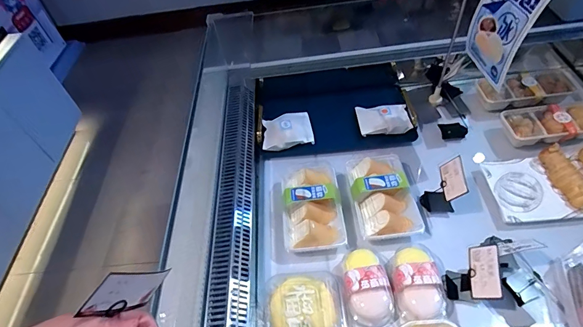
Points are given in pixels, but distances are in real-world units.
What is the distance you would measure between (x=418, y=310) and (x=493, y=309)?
13.5cm

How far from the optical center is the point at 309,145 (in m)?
0.902

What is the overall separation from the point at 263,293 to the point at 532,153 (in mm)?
670

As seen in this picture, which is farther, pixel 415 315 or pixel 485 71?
pixel 485 71

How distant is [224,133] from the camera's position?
0.872 meters

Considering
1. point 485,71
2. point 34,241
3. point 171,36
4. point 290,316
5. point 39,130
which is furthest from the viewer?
point 171,36

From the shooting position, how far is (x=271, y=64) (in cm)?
100.3

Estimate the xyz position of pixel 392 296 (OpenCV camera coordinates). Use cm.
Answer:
(18.4, 24.3, 65.8)

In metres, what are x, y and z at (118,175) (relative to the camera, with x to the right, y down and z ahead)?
(-0.871, 0.059, 1.816)

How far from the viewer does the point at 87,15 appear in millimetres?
2375

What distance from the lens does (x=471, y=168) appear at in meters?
0.825

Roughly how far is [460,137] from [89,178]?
1.716 m

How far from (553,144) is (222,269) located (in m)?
0.751

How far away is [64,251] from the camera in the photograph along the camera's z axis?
1.535m

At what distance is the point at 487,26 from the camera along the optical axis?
26.61 inches

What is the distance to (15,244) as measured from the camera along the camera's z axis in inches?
52.93

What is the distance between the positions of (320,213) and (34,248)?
1366 millimetres

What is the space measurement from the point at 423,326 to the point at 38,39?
2.411 m

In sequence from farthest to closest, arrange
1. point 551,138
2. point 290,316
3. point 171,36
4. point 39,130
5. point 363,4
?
point 171,36, point 39,130, point 363,4, point 551,138, point 290,316

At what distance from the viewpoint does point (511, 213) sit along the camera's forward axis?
0.722 metres

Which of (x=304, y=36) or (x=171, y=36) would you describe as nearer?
(x=304, y=36)

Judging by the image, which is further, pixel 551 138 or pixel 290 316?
pixel 551 138

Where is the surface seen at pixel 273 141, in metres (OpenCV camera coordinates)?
(-0.044, -0.055, 0.900)
